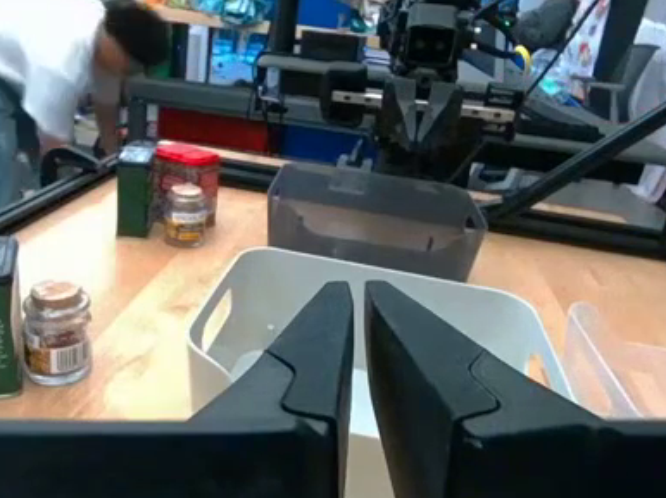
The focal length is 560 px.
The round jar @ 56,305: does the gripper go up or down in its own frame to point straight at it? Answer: down
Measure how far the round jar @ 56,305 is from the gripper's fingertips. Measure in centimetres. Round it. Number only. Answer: 28
